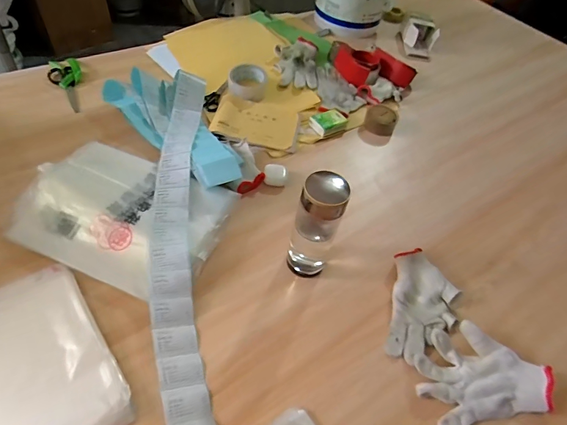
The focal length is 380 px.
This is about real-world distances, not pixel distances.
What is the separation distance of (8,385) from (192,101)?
582mm

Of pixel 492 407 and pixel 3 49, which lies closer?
pixel 492 407

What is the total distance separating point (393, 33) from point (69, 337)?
1.166 metres

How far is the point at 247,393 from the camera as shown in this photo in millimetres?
505

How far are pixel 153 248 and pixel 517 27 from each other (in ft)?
4.151

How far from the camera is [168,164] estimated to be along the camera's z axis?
682 millimetres

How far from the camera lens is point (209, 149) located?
0.706 metres

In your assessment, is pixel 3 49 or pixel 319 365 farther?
pixel 3 49

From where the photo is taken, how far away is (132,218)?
0.607 metres

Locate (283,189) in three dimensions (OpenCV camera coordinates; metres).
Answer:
(0.001, -0.045, 0.736)

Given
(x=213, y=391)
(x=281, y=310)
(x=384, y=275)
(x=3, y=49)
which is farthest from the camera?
(x=3, y=49)

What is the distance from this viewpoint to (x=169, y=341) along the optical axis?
51.9cm

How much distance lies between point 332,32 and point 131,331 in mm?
987

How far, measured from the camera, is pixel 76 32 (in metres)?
2.197

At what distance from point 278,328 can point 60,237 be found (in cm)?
36.8

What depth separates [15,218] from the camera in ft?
1.986

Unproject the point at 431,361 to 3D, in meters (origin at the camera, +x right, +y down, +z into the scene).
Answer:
(0.214, 0.215, 0.543)

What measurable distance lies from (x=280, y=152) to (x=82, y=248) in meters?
0.413

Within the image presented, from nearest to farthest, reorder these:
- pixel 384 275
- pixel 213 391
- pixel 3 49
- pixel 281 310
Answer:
pixel 213 391 < pixel 281 310 < pixel 384 275 < pixel 3 49

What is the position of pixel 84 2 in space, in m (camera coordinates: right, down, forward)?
(-1.121, -1.183, 2.120)

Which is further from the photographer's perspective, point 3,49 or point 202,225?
point 3,49

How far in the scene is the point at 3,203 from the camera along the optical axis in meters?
0.652

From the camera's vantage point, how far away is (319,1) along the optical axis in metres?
1.113
